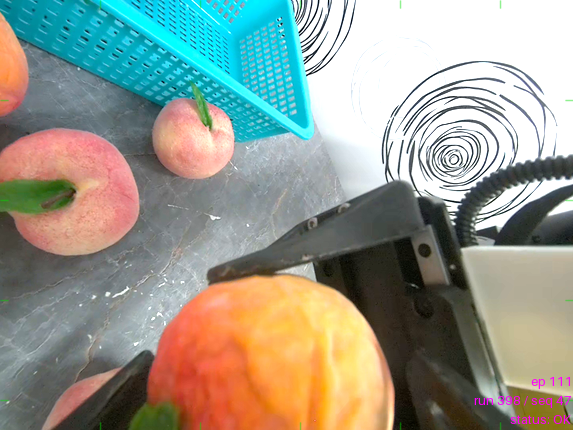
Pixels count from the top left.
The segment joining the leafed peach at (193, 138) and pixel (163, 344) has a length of 0.203 m.
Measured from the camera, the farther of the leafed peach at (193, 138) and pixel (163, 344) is the leafed peach at (193, 138).
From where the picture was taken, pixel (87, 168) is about 0.162 m away.
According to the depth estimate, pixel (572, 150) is 0.507 m from the camera.
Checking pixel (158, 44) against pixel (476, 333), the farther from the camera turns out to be pixel (158, 44).
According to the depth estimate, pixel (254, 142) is 0.426 m from the camera.
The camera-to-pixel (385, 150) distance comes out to 0.649 m.
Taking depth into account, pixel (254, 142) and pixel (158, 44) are 0.240 m apart.
